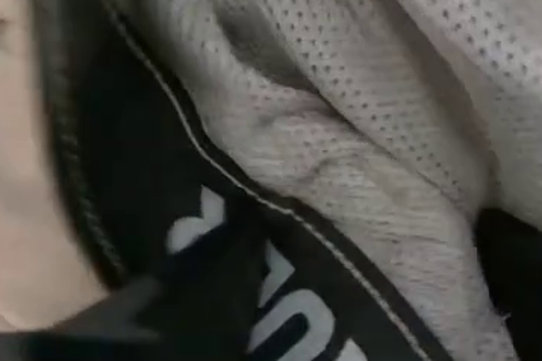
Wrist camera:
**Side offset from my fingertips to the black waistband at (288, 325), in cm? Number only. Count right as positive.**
-1.8

